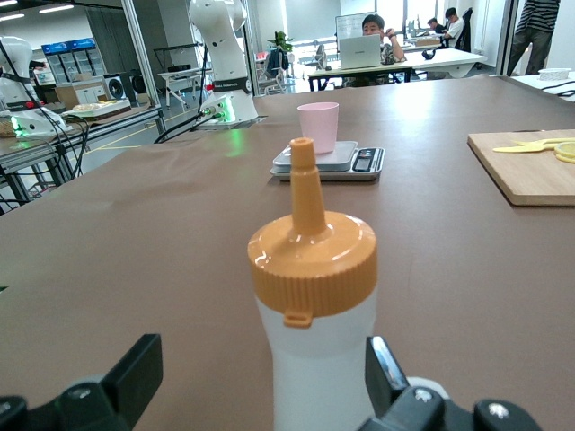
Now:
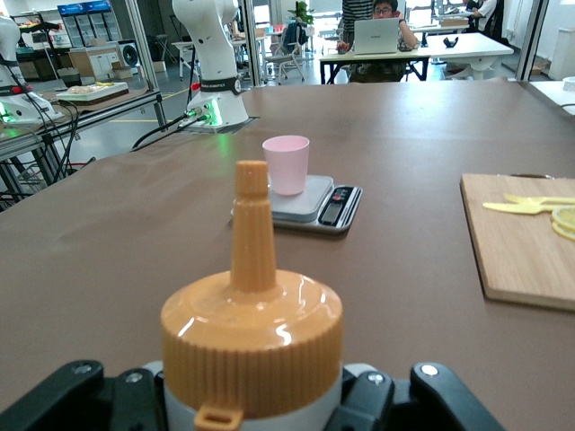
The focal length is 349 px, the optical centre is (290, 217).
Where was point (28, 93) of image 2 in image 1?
[41, 108]
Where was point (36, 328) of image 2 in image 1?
[118, 259]
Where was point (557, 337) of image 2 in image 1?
out of view
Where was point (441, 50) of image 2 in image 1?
[421, 62]
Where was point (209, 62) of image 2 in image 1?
[222, 63]
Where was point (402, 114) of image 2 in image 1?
[400, 104]
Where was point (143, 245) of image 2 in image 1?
[194, 202]
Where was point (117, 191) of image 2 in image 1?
[153, 172]
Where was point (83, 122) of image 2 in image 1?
[92, 134]
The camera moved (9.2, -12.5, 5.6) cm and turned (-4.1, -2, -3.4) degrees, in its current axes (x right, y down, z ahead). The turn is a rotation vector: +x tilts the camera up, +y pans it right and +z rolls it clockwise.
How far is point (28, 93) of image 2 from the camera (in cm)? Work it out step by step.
Match in image 1: (41, 108)
Lens distortion: small
Corrected for the turn = (41, 108) rotated by (4.1, 2, 3.4) degrees = (60, 68)
Disparity in x = 60 - 28 = 32 px
Pixels from centre = 60 - 290 = -230 px
Depth = (focal length * move right - pixels from centre * move ahead) / disparity = (349 * 9.2 - (-230) * 5.6) / 32 = (3210.8 - (-1288)) / 32 = 4498.8 / 32 = 140.6 cm
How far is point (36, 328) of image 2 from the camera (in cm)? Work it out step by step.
Match in image 1: (118, 259)
Lens distortion: small
Corrected for the turn = (118, 259) rotated by (4.1, 2, 3.4) degrees = (132, 224)
Disparity in y = 224 - 328 = -104 px
Pixels from centre = 224 - 217 = 7 px
Depth = (focal length * move down - pixels from centre * move ahead) / disparity = (349 * (-12.5) - 7 * 5.6) / (-104) = (-4362.5 - 39.2) / (-104) = -4401.7 / (-104) = 42.3 cm
